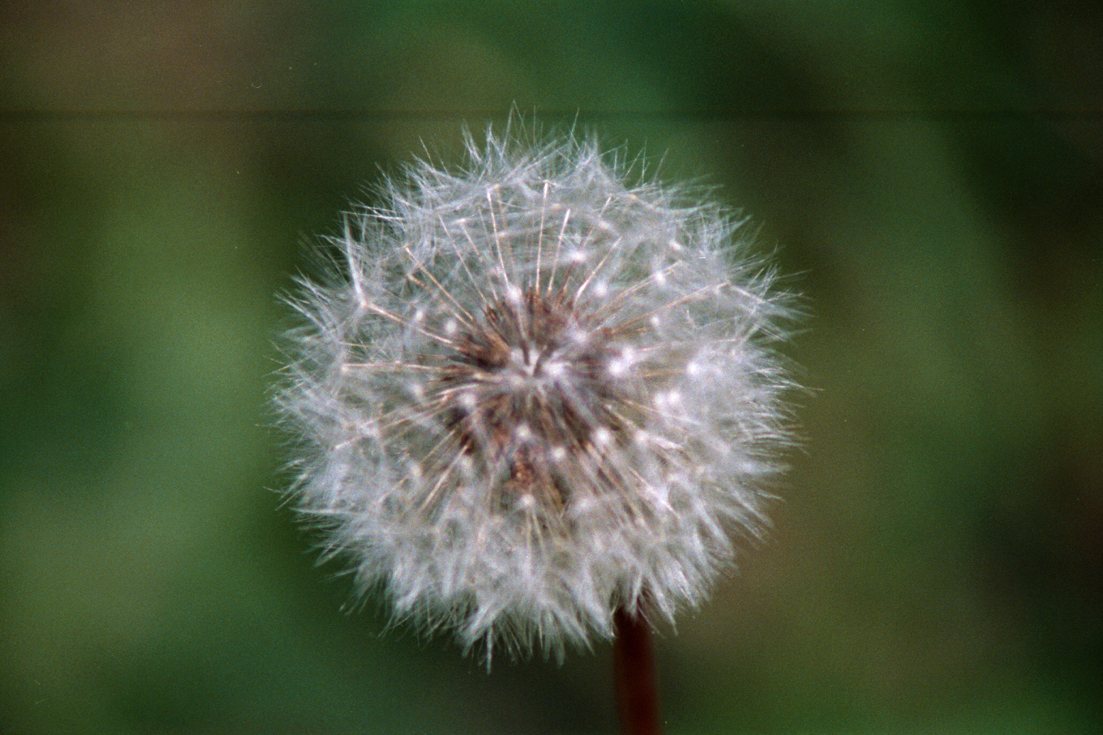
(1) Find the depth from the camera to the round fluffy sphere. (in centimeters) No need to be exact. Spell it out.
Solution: Nine centimetres.
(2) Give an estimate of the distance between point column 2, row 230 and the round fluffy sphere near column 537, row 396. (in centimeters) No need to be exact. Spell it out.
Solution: Seven centimetres.
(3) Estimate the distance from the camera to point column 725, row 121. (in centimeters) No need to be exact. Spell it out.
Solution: Thirteen centimetres.
